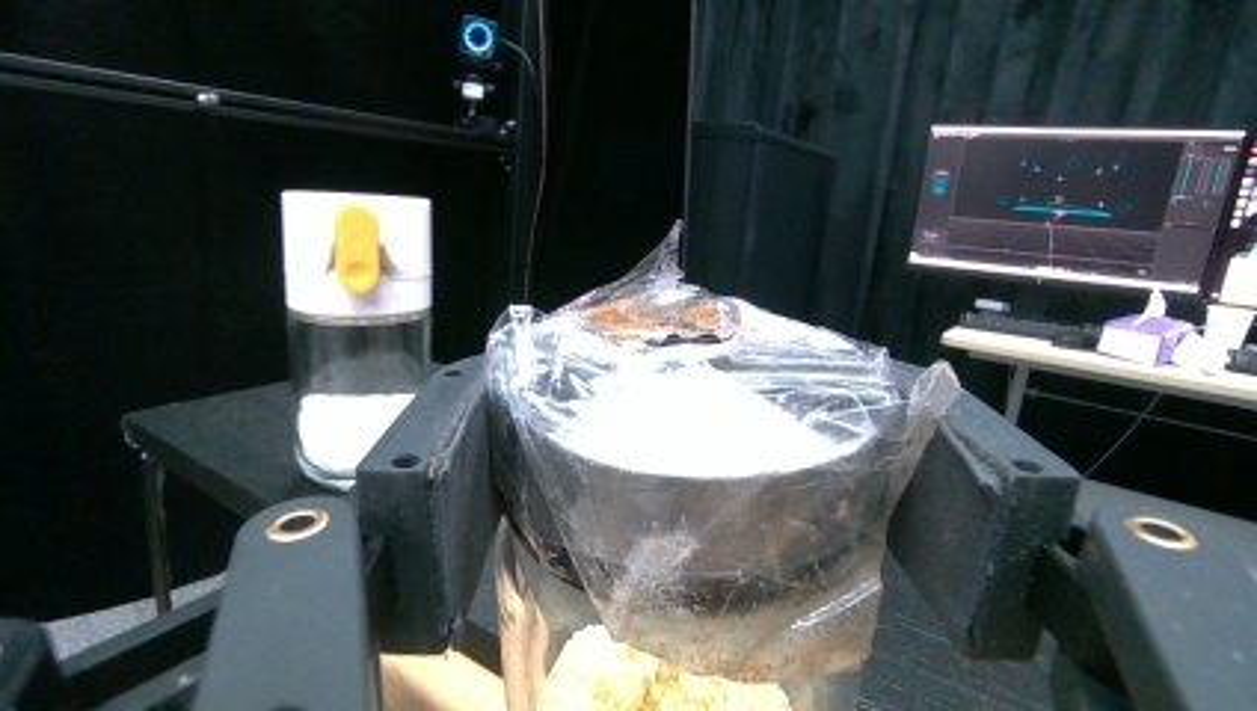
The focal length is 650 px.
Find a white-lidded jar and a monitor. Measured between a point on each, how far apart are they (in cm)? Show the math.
White-lidded jar: at (357, 333), depth ≈ 26.2 cm
Monitor: at (1074, 208), depth ≈ 147.8 cm
Difference in the image plane ≈ 119.7 cm
Depth difference = 147.8 − 26.2 = 121.6 cm
Total distance = √(difference in the image plane² + depth difference²) = √(119.7² + 121.6²) = 170.6 cm
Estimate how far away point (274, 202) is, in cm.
110.8
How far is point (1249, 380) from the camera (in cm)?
112.8
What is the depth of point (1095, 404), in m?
1.533
